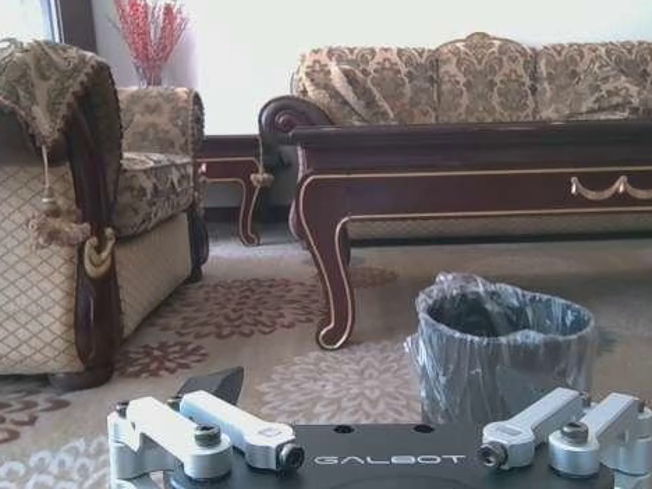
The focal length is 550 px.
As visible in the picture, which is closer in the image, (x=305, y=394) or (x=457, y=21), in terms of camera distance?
(x=305, y=394)

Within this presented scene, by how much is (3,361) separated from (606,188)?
1.292 m

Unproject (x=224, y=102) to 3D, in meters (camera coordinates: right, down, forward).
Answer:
(-0.580, -0.817, 3.189)

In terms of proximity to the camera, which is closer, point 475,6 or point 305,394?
point 305,394

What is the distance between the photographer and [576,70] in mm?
2779

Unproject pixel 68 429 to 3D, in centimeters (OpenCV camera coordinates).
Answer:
(-44.5, 32.1, 95.6)

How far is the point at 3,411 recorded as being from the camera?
102.8 cm

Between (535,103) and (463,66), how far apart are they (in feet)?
1.408

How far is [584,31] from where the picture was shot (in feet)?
10.051

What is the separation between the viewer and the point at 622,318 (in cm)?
140.1

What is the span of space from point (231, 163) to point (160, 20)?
1.166 meters

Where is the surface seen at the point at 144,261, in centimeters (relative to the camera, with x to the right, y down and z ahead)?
(-45.6, 4.2, 139.2)

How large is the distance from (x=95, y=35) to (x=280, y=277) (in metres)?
2.072

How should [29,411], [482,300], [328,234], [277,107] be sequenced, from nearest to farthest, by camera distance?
1. [482,300]
2. [29,411]
3. [328,234]
4. [277,107]

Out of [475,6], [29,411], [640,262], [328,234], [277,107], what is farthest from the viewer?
[475,6]

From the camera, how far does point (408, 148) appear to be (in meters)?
1.176

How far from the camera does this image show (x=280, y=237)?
8.871 ft

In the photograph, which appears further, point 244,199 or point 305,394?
point 244,199

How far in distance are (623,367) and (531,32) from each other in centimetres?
250.5

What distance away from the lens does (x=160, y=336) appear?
4.617 feet

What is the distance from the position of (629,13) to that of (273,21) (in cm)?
200.2

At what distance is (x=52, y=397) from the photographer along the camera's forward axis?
1.079 metres

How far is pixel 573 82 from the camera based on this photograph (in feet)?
9.086
